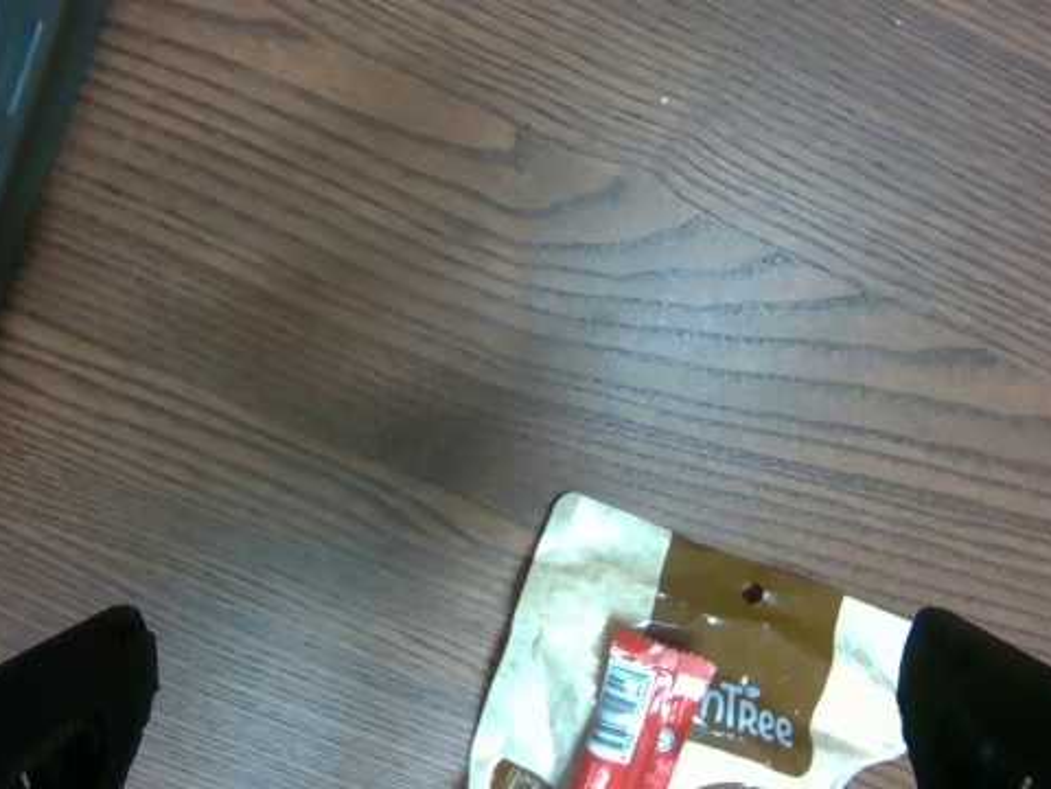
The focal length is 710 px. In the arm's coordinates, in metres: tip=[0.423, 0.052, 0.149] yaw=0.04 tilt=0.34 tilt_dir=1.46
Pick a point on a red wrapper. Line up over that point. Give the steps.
Red wrapper: pixel (657, 678)
Spot straight below the gripper: (492, 438)
Gap right in the image ≈ 0.053 m
Gap up in the image ≈ -0.073 m
Image right, in the arm's axes = (cos(yaw), sin(yaw)) = (cos(0.04), sin(0.04)) = (0.999, 0.040)
Image up, in the arm's axes = (-sin(yaw), cos(yaw)) = (-0.040, 0.999)
Move = gap right * image right + gap up * image up = 0.053 * (0.999, 0.040) + (-0.073) * (-0.040, 0.999) = (0.056, -0.071) m
Goal = tip + move = (0.423, 0.052) + (0.056, -0.071) = (0.479, -0.019) m
Distance to move = sqrt(0.056^2 + (-0.071)^2) = 0.090 m
Lined up to begin with (within 0.02 m)? 0.090 >= 0.02, so no
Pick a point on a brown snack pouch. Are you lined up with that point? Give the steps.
Brown snack pouch: pixel (804, 647)
Spot straight below the gripper: (492, 438)
Gap right in the image ≈ 0.112 m
Gap up in the image ≈ -0.076 m
Image right, in the arm's axes = (cos(yaw), sin(yaw)) = (cos(0.04), sin(0.04)) = (0.999, 0.040)
Image up, in the arm's axes = (-sin(yaw), cos(yaw)) = (-0.040, 0.999)
Move = gap right * image right + gap up * image up = 0.112 * (0.999, 0.040) + (-0.076) * (-0.040, 0.999) = (0.115, -0.071) m
Goal = tip + move = (0.423, 0.052) + (0.115, -0.071) = (0.538, -0.019) m
Distance to move = sqrt(0.115^2 + (-0.071)^2) = 0.135 m
Lined up (within 0.02 m)? 0.135 >= 0.02, so no
